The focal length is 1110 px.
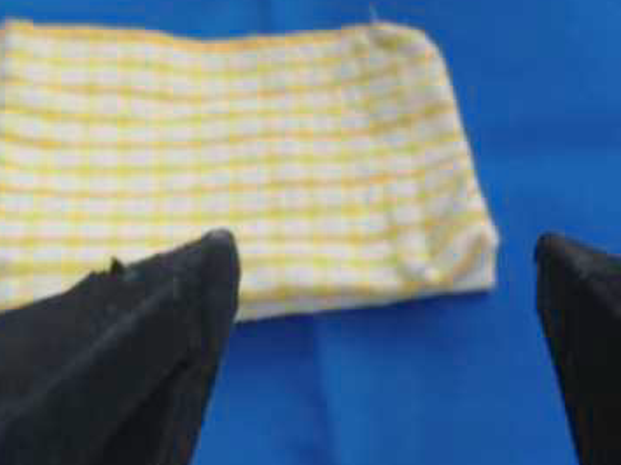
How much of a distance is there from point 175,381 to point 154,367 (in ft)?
0.055

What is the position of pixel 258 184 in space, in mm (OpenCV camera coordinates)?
(-19, -17, 405)

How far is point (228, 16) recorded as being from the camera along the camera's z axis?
0.475 m

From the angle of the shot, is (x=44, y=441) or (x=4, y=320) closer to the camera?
(x=44, y=441)

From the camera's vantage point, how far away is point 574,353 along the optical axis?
0.143m

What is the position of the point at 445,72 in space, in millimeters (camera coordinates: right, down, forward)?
(53, -63, 438)

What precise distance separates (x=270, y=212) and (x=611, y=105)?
0.482ft

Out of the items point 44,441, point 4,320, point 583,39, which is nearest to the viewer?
point 44,441

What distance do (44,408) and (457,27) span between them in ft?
1.292

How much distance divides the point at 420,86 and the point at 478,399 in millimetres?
133

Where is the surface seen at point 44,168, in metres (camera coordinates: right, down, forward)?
(-0.096, -0.023, 0.407)

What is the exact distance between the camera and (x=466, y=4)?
477mm

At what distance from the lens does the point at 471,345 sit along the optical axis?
368 mm

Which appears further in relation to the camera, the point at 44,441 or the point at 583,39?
the point at 583,39

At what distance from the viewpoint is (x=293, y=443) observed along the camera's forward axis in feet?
1.138

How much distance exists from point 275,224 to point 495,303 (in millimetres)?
81

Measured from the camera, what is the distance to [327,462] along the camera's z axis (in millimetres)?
343

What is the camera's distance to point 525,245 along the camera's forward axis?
15.50 inches

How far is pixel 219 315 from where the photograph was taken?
15.7cm

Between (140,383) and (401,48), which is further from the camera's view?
(401,48)

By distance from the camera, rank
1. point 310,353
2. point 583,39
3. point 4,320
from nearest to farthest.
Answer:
point 4,320 < point 310,353 < point 583,39

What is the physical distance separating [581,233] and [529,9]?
124 millimetres

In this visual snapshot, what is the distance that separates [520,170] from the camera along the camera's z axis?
0.417 meters
